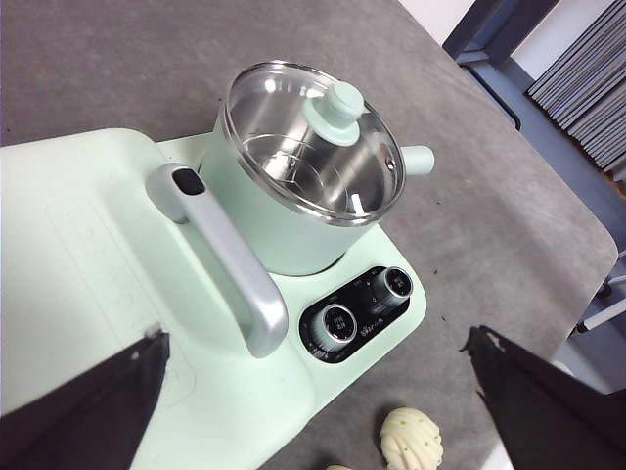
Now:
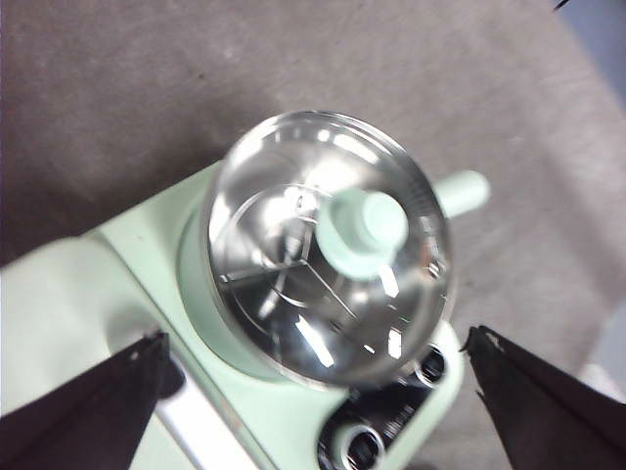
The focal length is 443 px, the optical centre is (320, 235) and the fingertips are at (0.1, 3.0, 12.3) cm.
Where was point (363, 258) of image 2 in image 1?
[338, 129]
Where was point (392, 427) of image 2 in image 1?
[366, 329]
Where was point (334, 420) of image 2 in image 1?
[313, 308]
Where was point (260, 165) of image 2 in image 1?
[265, 103]
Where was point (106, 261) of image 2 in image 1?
[150, 144]
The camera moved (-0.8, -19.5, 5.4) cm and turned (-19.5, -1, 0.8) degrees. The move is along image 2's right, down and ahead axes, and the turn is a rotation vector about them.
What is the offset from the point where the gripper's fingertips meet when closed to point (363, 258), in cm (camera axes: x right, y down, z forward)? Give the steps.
Same point in image 1: (338, 129)
Lens distortion: small
With the camera's turn undone = (338, 129) rotated by (19.5, 1, -0.8) degrees = (346, -53)
Disparity in y = -53 − 258 = -311 px
Pixels from centre = -53 − 235 = -288 px
Depth = (focal length × move down − pixels from centre × move ahead) / disparity = (443 × (-19.5) − (-288) × 5.4) / (-311) = (-8638.5 − (-1555.2)) / (-311) = -7083.3 / (-311) = 22.8 cm
Right of the camera = (x − centre x) × depth / focal length = (363 − 320) × 22.8 / 443 = 2.2 cm
Down from the camera = (y − centre y) × depth / focal length = (258 − 235) × 22.8 / 443 = 1.2 cm
From the fingertips = (right, down, depth) − fingertips = (2.2, 1.2, 22.8) − (0.1, 3.0, 12.3) = (2.1, -1.8, 10.5) cm
Between the fingers? no
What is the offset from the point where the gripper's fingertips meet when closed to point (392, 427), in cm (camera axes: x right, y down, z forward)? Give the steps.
Same point in image 1: (366, 329)
Lens distortion: small
With the camera's turn undone = (366, 329) rotated by (19.5, 1, -0.8) degrees = (373, 176)
Disparity in y = 176 − 427 = -251 px
Pixels from centre = 176 − 235 = -59 px
Depth = (focal length × move down − pixels from centre × move ahead) / disparity = (443 × (-19.5) − (-59) × 5.4) / (-251) = (-8638.5 − (-318.6)) / (-251) = -8319.9 / (-251) = 33.1 cm
Right of the camera = (x − centre x) × depth / focal length = (392 − 320) × 33.1 / 443 = 5.4 cm
Down from the camera = (y − centre y) × depth / focal length = (427 − 235) × 33.1 / 443 = 14.3 cm
From the fingertips = (right, down, depth) − fingertips = (5.4, 14.3, 33.1) − (0.1, 3.0, 12.3) = (5.3, 11.3, 20.8) cm
Between the fingers? no
